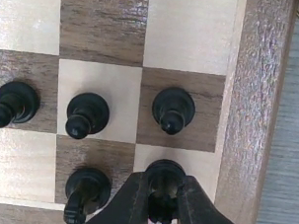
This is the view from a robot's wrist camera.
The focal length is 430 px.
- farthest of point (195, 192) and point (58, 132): Point (58, 132).
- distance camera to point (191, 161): 16.5 cm.
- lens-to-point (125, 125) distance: 16.3 cm.
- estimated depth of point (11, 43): 15.8 cm.
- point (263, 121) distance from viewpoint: 15.9 cm.
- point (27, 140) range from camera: 16.8 cm.
